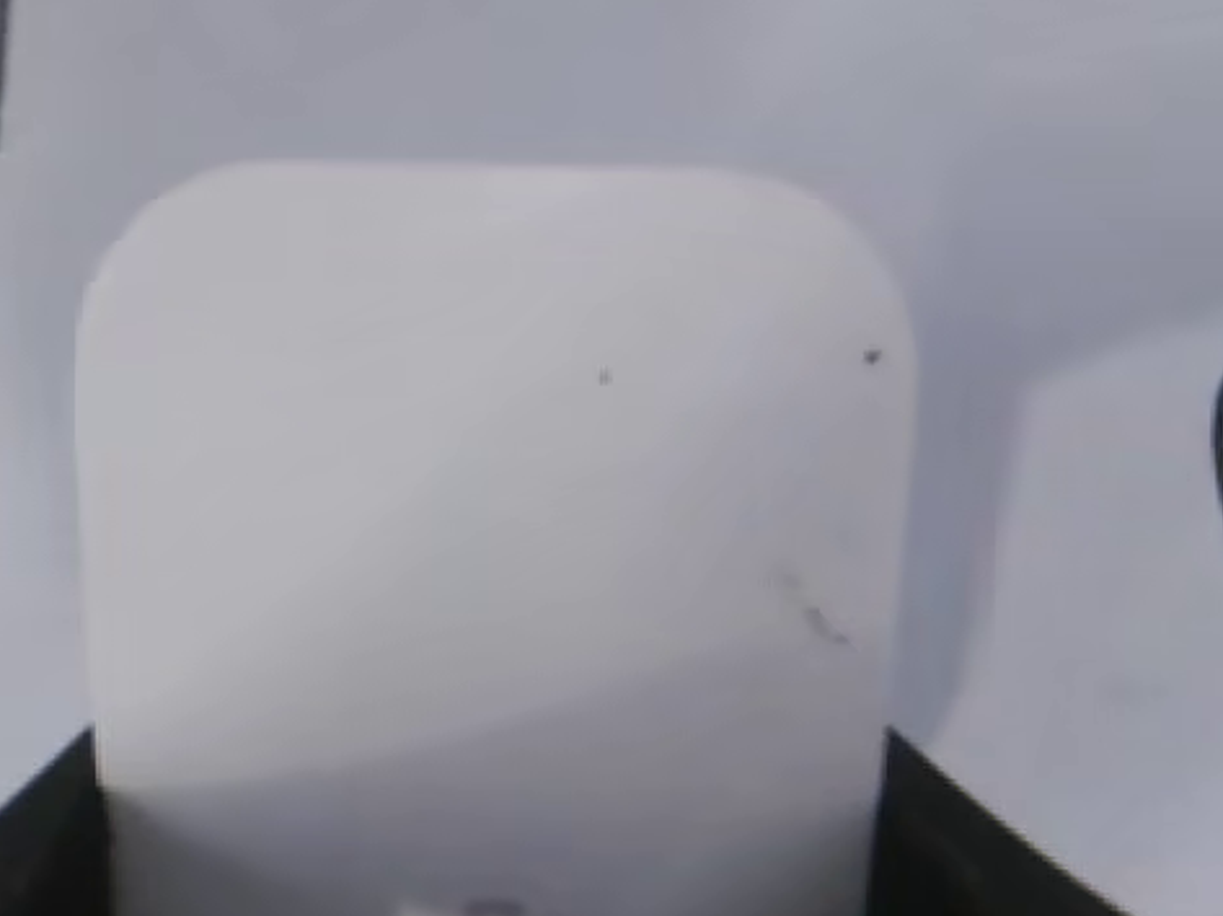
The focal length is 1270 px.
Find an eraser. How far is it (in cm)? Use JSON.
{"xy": [489, 523], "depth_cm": 9.5}
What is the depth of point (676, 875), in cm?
9.9
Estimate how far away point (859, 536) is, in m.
0.095
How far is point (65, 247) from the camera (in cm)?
19.7
